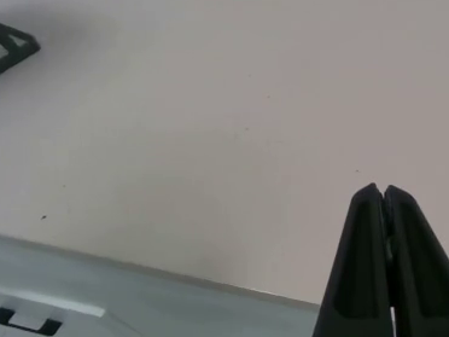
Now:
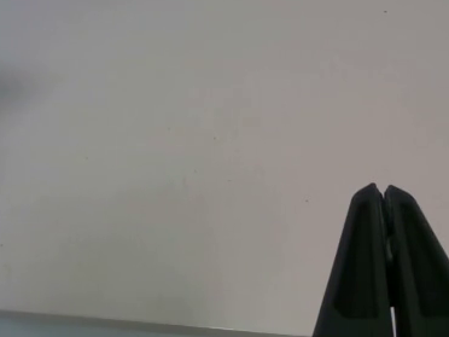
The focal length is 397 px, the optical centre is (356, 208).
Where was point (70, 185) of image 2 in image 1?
[113, 131]
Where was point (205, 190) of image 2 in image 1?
[244, 147]
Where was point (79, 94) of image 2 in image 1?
[124, 38]
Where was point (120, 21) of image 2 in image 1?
out of view
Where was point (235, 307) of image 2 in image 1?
[267, 270]
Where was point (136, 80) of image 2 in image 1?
[182, 26]
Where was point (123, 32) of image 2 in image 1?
out of view
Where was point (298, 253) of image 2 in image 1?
[334, 221]
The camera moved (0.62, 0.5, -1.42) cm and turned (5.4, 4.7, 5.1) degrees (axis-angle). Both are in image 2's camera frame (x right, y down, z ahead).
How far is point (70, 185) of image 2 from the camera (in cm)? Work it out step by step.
Same point in image 1: (113, 131)
Lens distortion: small
With the camera's turn undone = (113, 131) rotated by (-5.4, -4.7, -5.1) degrees = (64, 190)
Parallax in x = 64 − 70 = -6 px, too small to triangulate
Depth by eye ≈ 31.7 cm
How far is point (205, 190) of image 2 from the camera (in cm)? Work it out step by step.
Same point in image 1: (244, 147)
Lens distortion: small
With the camera's turn undone = (244, 147) rotated by (-5.4, -4.7, -5.1) degrees = (206, 195)
Parallax in y = 195 − 190 = 5 px, too small to triangulate
Depth by eye ≈ 32.0 cm
